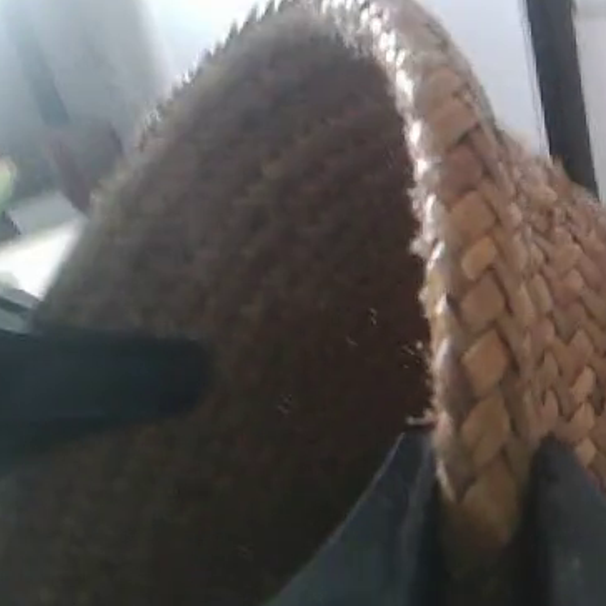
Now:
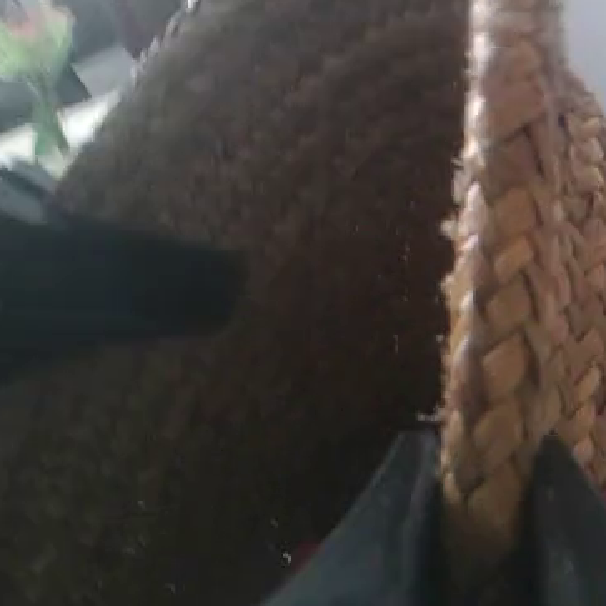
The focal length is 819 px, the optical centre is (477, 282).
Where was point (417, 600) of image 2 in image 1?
on the gripper
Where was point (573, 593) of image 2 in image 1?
on the gripper
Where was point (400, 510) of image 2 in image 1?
on the gripper
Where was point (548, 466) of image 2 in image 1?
on the gripper
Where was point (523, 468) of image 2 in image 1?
on the gripper
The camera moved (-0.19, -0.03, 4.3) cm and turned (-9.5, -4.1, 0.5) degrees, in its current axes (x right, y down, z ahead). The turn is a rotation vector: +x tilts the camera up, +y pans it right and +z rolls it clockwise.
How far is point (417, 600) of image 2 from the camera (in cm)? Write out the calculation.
In image 1: it moves with the camera, so can't triangulate
Depth by eye ~ 8.3 cm
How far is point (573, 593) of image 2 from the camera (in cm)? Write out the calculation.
In image 1: it moves with the camera, so can't triangulate
Depth by eye ~ 7.8 cm
